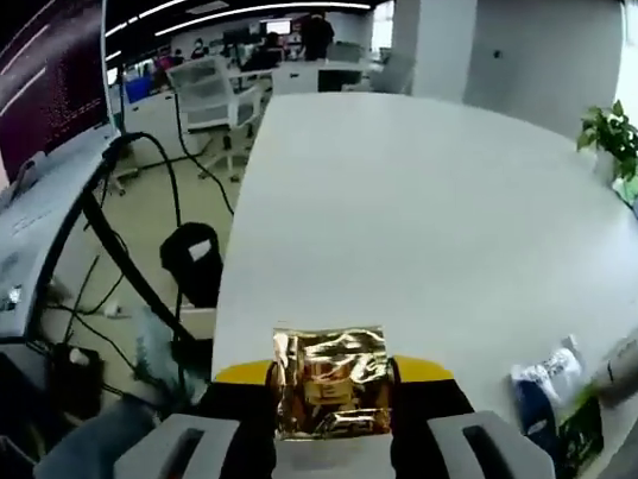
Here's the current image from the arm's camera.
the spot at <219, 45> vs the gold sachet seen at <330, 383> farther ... spot at <219, 45>
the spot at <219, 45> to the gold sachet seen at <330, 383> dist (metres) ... 5.81
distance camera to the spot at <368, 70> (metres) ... 2.07
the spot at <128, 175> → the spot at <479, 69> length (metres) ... 4.69
